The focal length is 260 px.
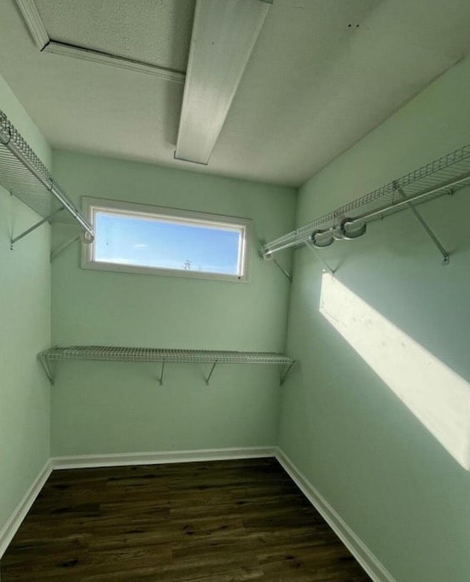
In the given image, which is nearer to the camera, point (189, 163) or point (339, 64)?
point (339, 64)

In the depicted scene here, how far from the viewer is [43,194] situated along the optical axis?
1.51 meters

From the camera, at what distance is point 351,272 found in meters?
1.75

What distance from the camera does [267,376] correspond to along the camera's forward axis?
243cm

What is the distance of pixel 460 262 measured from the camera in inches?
45.8

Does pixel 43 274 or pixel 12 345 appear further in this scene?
pixel 43 274

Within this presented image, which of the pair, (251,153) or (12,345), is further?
(251,153)

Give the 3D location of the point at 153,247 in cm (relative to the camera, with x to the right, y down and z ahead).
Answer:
(-70, -36, 223)

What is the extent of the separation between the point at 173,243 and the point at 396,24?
1756mm

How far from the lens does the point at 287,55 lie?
1.22 meters

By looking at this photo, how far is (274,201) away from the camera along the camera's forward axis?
2.48m

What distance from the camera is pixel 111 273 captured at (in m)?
2.11

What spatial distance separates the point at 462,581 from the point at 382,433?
1.85 ft

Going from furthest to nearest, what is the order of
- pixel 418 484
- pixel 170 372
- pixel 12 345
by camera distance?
pixel 170 372, pixel 12 345, pixel 418 484

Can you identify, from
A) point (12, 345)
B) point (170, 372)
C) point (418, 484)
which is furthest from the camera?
point (170, 372)

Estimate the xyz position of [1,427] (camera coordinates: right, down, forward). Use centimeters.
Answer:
(-127, 75, 131)

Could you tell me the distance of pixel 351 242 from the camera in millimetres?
1765

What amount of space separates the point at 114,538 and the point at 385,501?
1553 mm

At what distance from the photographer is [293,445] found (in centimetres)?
221

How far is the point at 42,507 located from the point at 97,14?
106 inches

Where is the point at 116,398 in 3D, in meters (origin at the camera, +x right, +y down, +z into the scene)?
(-1.01, 0.91, 2.11)

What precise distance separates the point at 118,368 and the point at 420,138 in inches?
96.6

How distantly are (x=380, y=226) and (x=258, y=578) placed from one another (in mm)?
2025
